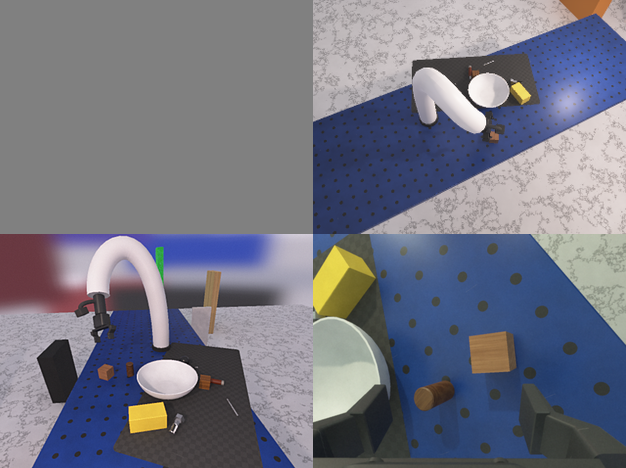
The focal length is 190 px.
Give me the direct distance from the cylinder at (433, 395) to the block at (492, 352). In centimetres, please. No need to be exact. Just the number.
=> 8
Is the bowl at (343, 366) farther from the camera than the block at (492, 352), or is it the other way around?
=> bowl
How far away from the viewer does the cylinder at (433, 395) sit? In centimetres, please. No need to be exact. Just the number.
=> 21
